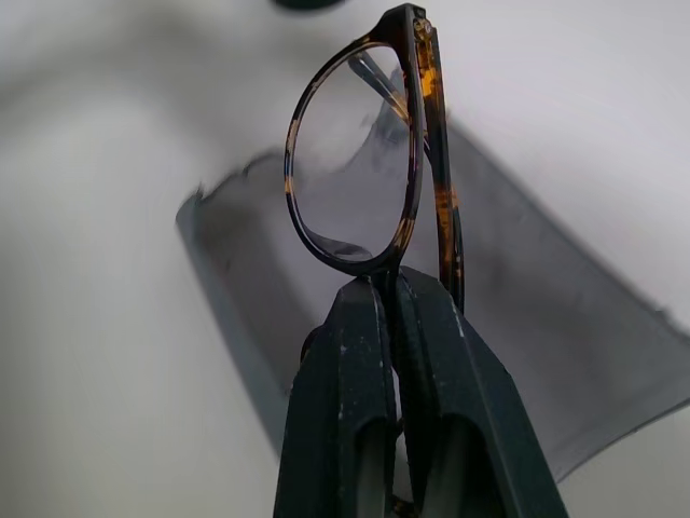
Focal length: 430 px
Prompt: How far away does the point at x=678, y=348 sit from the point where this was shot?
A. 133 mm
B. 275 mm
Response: A

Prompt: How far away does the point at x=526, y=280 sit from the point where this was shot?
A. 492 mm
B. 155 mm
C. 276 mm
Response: B

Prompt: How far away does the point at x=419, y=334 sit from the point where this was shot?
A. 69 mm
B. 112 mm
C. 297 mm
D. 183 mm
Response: A

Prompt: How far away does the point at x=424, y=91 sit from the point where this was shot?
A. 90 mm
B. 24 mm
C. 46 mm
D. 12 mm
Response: A

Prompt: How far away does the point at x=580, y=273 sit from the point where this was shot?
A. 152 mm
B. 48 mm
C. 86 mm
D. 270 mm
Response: A

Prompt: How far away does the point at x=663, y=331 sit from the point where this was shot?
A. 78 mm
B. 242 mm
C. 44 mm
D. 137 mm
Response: D

